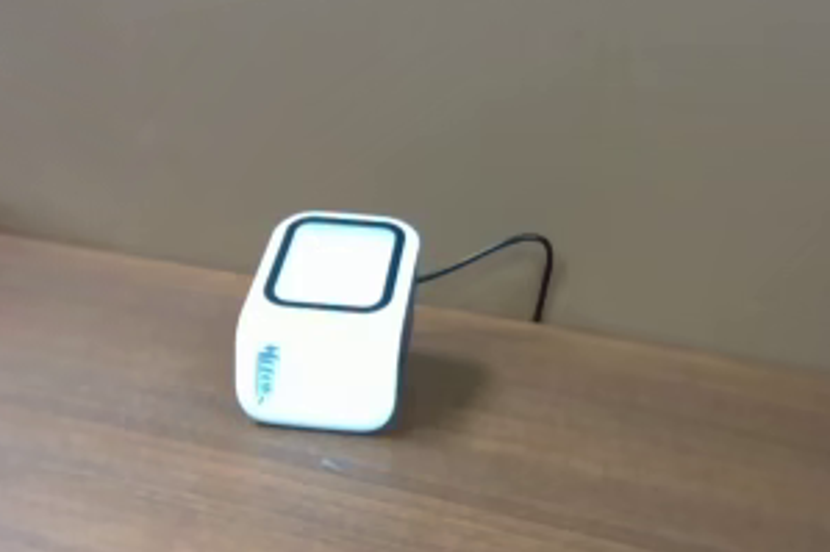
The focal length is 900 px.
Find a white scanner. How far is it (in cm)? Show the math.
Pixel: (323, 334)
Edges: (241, 311), (410, 329)
Size in the image = sqrt((410 - 241)**2 + (329 - 311)**2) = 170 px
True size ~ 9.2 cm
Distance from the camera = focal length * true size / size in the image = 900 * 9.2 / 170 = 48.7 cm
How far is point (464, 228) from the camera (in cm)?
63.9
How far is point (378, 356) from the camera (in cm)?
48.0
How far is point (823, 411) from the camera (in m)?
0.553
